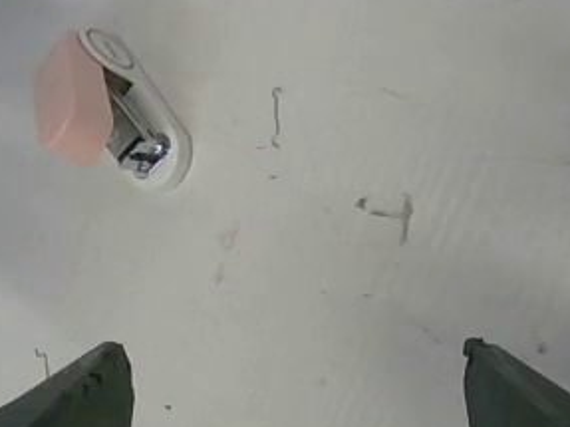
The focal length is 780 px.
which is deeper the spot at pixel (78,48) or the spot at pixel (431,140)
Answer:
The spot at pixel (78,48).
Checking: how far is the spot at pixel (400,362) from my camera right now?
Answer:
Approximately 240 mm.
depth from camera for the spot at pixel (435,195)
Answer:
Approximately 240 mm.
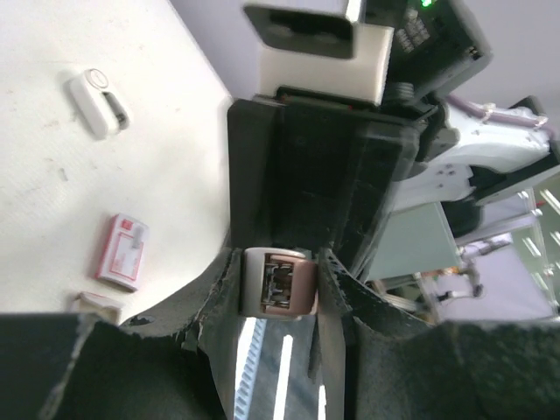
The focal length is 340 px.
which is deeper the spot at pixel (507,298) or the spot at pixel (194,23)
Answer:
The spot at pixel (507,298).
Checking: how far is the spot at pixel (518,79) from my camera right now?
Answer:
Approximately 638 mm.
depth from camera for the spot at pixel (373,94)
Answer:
Approximately 149 mm.
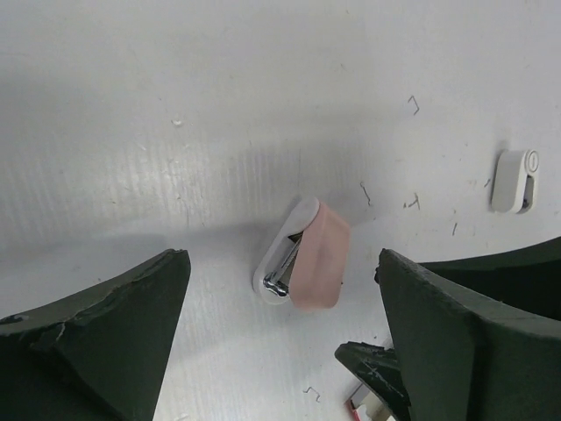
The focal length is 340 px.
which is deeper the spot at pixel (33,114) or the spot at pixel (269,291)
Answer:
The spot at pixel (269,291).
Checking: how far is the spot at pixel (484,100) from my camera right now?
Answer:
Approximately 324 mm.
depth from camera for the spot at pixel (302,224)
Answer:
Approximately 198 mm.
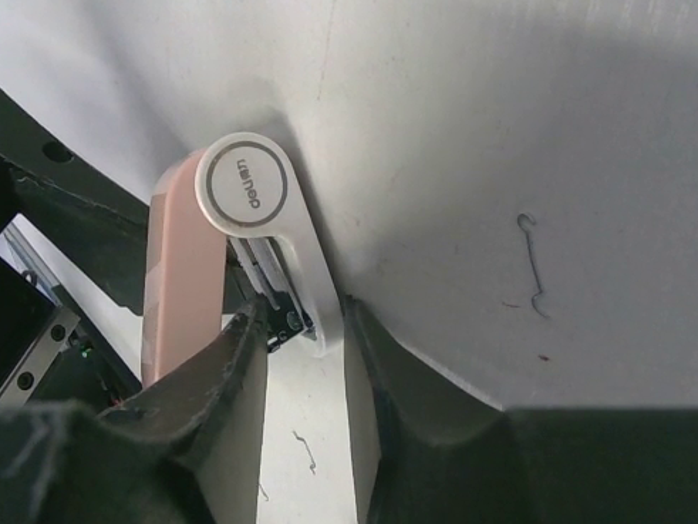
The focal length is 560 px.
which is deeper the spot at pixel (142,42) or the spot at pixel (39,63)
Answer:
The spot at pixel (39,63).
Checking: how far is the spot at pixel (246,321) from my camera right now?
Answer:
Approximately 122 mm.
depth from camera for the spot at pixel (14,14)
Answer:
Approximately 274 mm.
